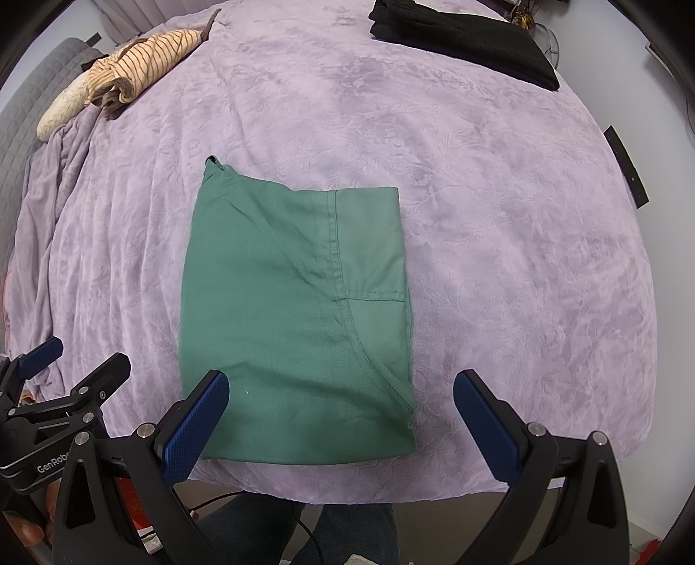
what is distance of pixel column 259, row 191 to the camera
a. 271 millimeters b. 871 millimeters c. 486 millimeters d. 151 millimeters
a
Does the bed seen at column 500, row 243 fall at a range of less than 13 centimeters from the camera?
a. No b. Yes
a
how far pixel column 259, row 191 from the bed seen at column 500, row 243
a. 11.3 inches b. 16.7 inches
a
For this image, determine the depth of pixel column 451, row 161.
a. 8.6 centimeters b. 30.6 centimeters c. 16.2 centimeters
b
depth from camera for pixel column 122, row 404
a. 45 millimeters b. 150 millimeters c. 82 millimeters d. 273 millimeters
d
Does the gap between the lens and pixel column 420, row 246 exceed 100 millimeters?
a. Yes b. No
a
